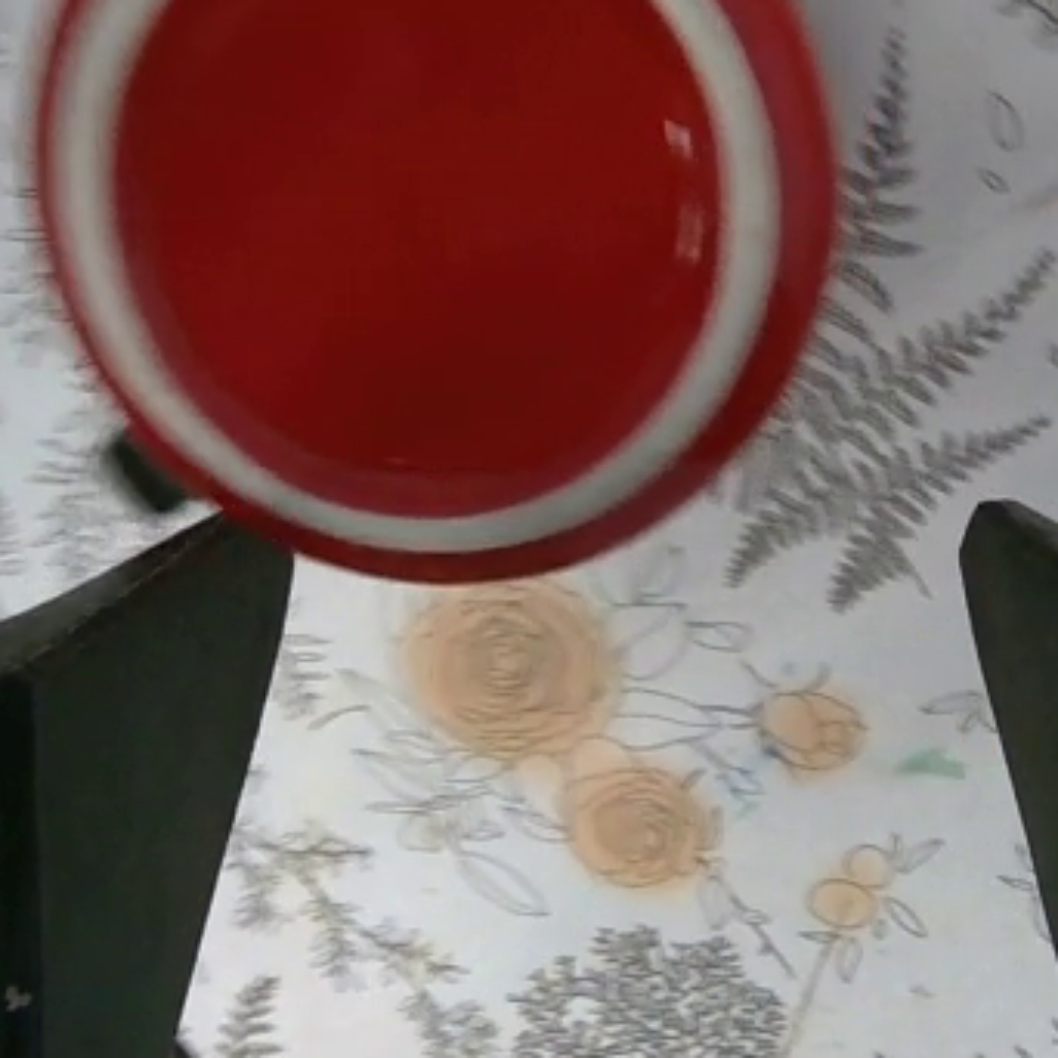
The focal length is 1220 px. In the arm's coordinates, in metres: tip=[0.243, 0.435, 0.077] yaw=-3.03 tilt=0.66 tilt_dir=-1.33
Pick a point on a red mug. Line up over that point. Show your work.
Red mug: pixel (434, 153)
Where the gripper would land: (656, 416)
Offset right in the picture ≈ -0.015 m
Offset up in the picture ≈ 0.048 m
Picture right, in the arm's axes = (cos(yaw), sin(yaw)) = (cos(-3.03), sin(-3.03)) = (-0.994, -0.111)
Picture up, in the arm's axes = (-sin(yaw), cos(yaw)) = (0.111, -0.994)
Move = offset right · picture right + offset up · picture up = -0.015 · (-0.994, -0.111) + 0.048 · (0.111, -0.994) = (0.020, -0.046) m
New position = tip + move = (0.243, 0.435) + (0.020, -0.046) = (0.263, 0.389) m
Distance to move = √(0.020² + (-0.046)²) = 0.050 m
Lined up to begin with (within 0.02 m)? 0.050 ≥ 0.02, so no
